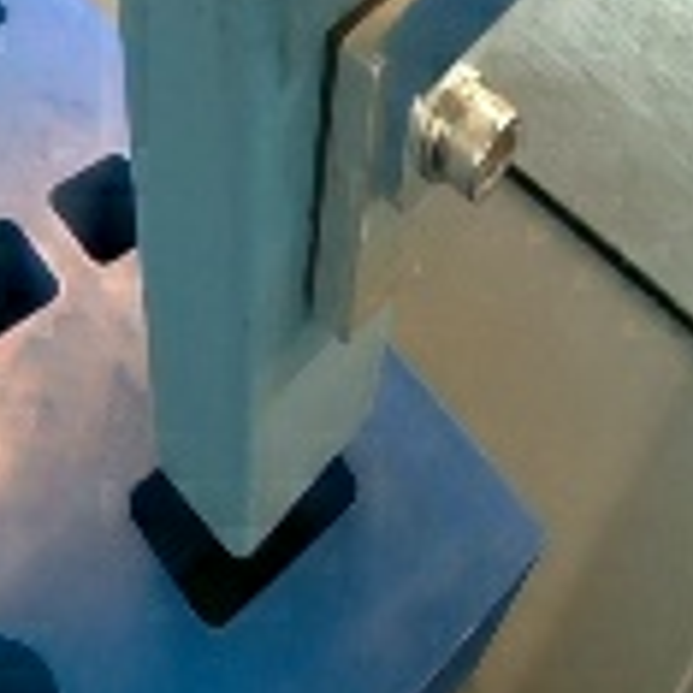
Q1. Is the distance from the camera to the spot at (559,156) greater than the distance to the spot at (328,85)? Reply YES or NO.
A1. YES

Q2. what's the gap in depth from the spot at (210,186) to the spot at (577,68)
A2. 208 mm

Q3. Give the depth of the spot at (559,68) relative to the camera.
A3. 333 mm

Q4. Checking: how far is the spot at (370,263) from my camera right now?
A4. 135 mm

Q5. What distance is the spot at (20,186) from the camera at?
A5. 216 mm

